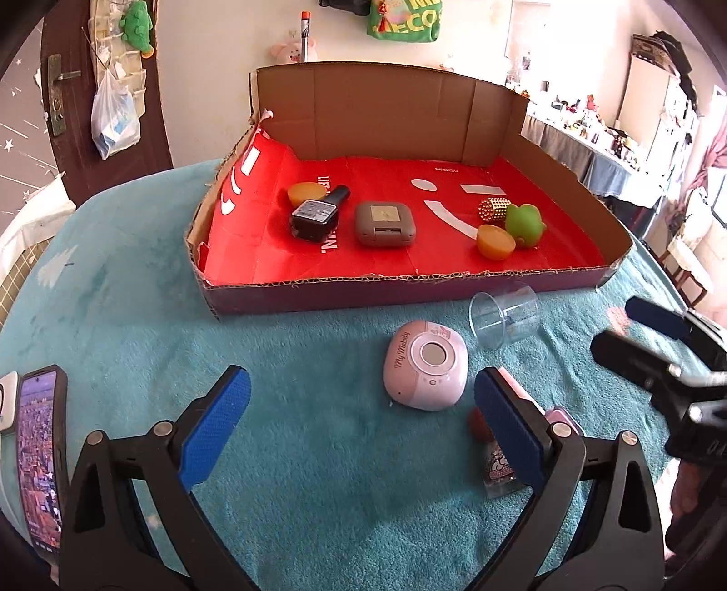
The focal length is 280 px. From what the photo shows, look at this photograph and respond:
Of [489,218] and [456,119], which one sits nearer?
[489,218]

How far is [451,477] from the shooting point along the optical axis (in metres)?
0.12

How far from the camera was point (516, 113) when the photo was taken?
299 mm

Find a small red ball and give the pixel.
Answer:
[477, 421]

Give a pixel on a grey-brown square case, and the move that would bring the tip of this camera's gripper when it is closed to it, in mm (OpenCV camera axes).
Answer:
(385, 224), offset (19, -87, 85)

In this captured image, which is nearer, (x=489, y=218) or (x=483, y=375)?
(x=483, y=375)

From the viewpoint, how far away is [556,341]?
17.6 centimetres

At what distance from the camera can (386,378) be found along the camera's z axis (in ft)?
0.46

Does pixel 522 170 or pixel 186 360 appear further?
pixel 522 170

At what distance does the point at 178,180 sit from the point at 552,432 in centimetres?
45.9

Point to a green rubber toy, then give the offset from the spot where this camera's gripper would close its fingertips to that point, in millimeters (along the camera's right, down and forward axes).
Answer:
(525, 225), offset (157, -97, 100)

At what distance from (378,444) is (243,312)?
0.12 meters

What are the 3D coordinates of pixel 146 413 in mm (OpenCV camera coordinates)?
(-129, 74, 120)

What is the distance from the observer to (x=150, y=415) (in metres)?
0.12

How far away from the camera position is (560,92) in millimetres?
1078

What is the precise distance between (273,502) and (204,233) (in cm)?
14.9

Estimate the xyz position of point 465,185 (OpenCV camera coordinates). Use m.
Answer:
(0.137, -0.138, 0.333)

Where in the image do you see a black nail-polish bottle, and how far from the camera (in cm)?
(317,214), 21.8 cm

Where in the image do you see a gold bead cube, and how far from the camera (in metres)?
(493, 210), 0.255 metres

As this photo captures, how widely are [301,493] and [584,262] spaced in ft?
1.04

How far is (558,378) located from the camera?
156mm

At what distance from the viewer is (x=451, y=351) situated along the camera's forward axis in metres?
0.14
